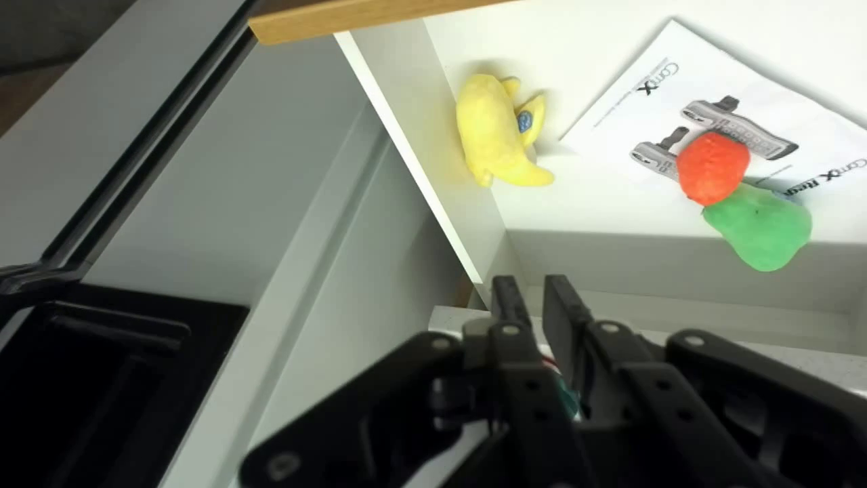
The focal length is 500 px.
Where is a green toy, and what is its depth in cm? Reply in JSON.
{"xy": [761, 223], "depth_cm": 37.5}
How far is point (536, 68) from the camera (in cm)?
38.5
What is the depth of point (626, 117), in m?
0.395
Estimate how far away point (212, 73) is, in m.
0.765
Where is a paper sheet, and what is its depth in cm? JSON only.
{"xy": [650, 89], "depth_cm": 36.6}
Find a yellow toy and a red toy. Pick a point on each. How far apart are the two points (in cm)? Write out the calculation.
Yellow toy: pixel (491, 132), depth: about 39.3 cm
Red toy: pixel (714, 167), depth: about 36.7 cm
Difference across the image: about 16.5 cm
Depth difference = 39.3 - 36.7 = 2.6 cm
Total distance = sqrt(difference across the image^2 + depth difference^2) = sqrt(16.5^2 + 2.6^2) = 16.7 cm
